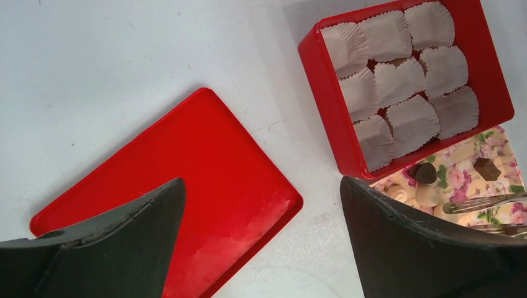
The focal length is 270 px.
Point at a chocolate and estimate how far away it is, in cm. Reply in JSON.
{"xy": [485, 167], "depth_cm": 40.8}
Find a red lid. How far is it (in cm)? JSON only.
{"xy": [198, 147], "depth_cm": 33.1}
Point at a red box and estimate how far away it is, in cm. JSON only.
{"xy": [473, 40], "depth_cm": 38.3}
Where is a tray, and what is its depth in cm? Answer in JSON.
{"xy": [460, 184], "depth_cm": 41.3}
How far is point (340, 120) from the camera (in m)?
0.323
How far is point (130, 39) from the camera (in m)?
0.320
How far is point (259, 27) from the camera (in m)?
0.356
